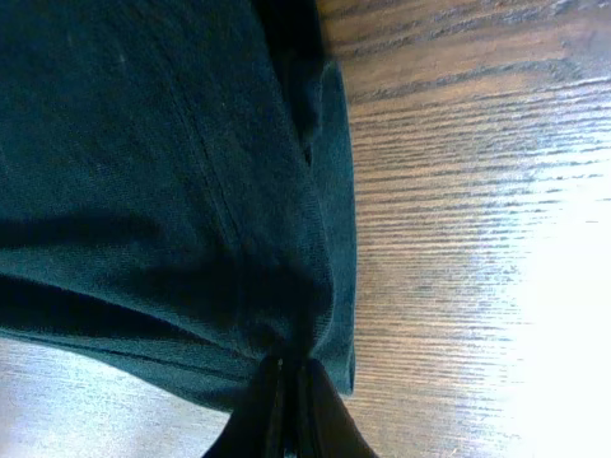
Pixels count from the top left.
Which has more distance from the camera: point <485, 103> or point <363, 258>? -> Point <363, 258>
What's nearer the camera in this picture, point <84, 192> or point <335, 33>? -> Point <335, 33>
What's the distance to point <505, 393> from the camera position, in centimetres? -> 13.5 cm
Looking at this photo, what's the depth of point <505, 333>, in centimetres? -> 12.3 cm
